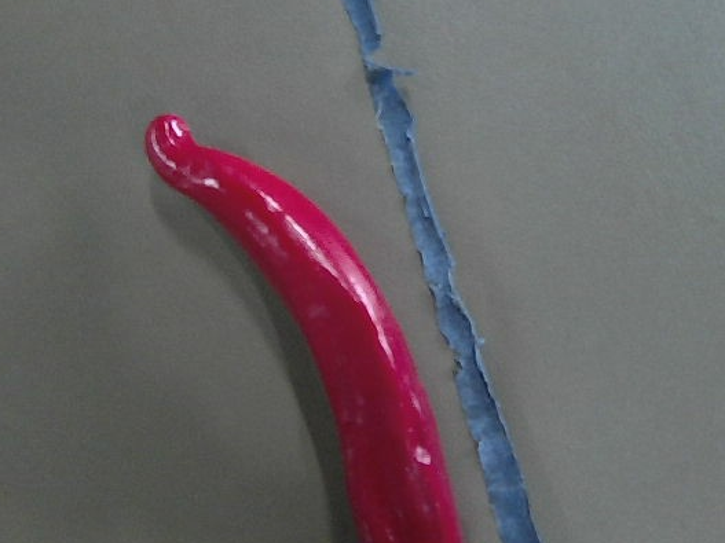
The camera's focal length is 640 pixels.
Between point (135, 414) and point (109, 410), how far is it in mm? 7 mm.
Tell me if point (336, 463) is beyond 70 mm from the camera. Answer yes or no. Yes.
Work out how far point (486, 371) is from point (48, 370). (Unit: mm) 110 mm.
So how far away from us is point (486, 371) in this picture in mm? 165 mm.
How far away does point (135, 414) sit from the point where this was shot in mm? 160 mm.
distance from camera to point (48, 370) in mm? 161 mm.
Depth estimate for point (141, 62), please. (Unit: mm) 167 mm.
